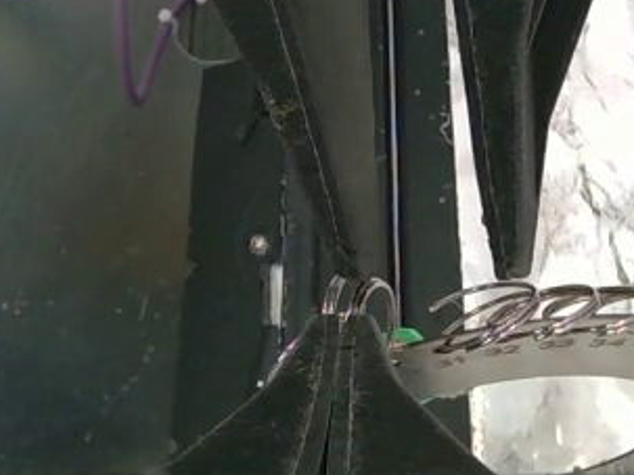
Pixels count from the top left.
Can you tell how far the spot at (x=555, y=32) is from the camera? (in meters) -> approximately 0.145 m
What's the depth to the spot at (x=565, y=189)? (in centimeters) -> approximately 41.2 cm
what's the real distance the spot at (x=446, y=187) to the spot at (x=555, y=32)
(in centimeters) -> approximately 29.8 cm
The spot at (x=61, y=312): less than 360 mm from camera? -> no
